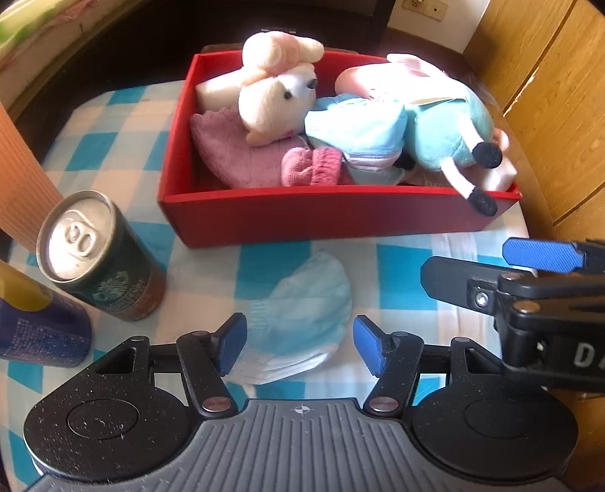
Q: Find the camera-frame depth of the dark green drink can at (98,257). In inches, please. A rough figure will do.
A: 4 inches
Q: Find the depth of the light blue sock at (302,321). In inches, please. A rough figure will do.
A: 7 inches
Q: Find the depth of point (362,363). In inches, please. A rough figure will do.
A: 8 inches
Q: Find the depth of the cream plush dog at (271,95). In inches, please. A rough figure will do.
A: 8 inches
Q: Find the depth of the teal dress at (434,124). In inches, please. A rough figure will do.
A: 6 inches
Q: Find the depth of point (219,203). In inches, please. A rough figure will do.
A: 6 inches
